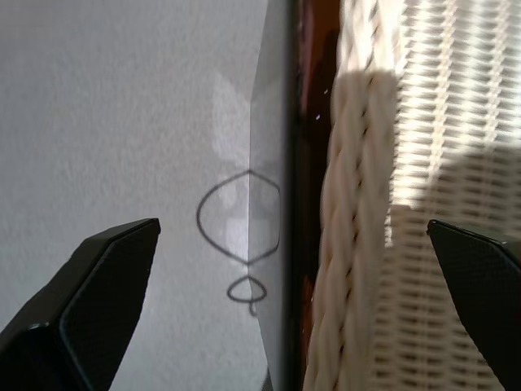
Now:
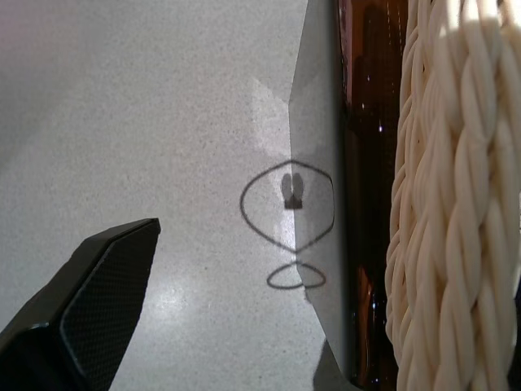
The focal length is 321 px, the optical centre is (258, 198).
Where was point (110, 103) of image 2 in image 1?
[55, 83]
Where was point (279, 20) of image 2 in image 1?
[247, 14]
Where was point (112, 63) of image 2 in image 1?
[61, 39]
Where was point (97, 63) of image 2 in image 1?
[43, 37]
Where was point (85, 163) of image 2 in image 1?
[20, 147]
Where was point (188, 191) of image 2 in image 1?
[137, 186]
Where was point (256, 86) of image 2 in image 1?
[217, 80]
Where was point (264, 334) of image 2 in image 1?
[210, 343]
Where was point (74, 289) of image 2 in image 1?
on the gripper
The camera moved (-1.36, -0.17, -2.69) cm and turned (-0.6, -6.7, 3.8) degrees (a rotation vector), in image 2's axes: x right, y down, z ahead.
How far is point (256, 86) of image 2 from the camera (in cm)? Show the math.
In image 1: (217, 80)
Lens distortion: small
Corrected for the turn = (217, 80) rotated by (0.6, 6.7, -3.8) degrees = (247, 79)
Disparity in x = 247 - 256 = -9 px, too small to triangulate
Estimated depth ~ 54.4 cm
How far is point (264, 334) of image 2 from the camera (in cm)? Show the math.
In image 1: (210, 343)
Lens distortion: small
Corrected for the turn = (210, 343) rotated by (0.6, 6.7, -3.8) degrees = (257, 339)
Disparity in x = 257 - 264 = -7 px, too small to triangulate
Estimated depth ~ 54.2 cm
